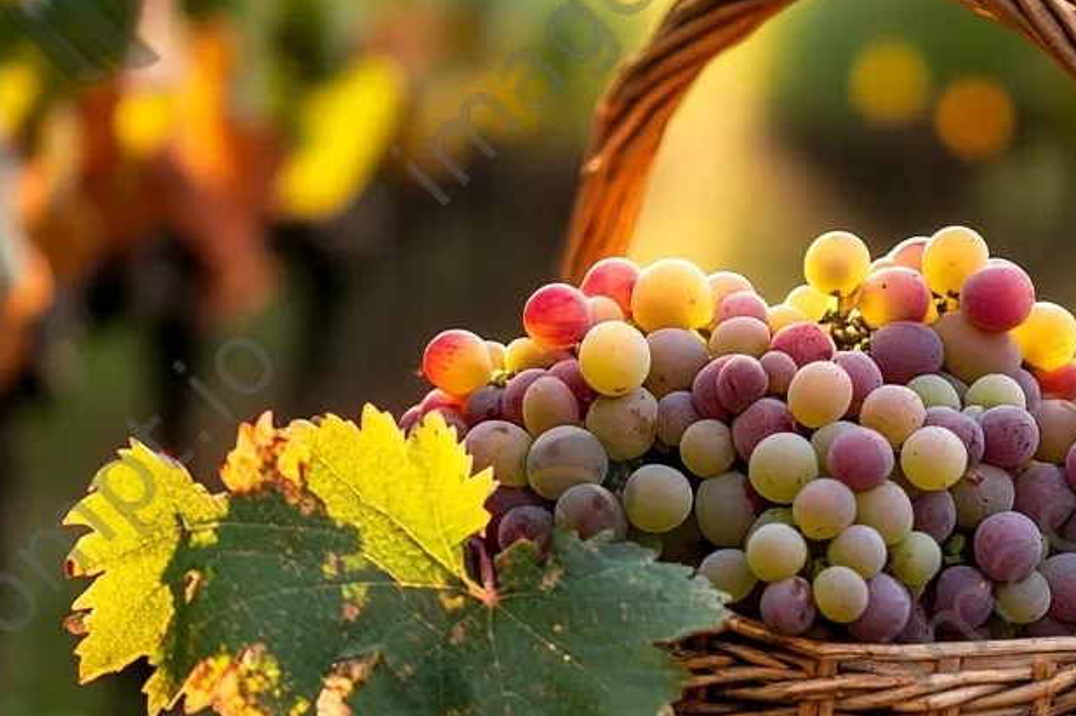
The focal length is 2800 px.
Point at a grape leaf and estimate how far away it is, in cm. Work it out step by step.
Pixel: (388, 610)
Edge pixels: (68, 520), (677, 696)
Apparent size = √((677 - 68)² + (696 - 520)²) = 634 px
Real size ≈ 16.9 cm
Distance = focal length × real size / apparent size = 2800 × 16.9 / 634 = 74.6 cm
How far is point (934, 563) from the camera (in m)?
0.753
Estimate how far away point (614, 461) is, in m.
0.780
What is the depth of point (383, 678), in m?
0.740
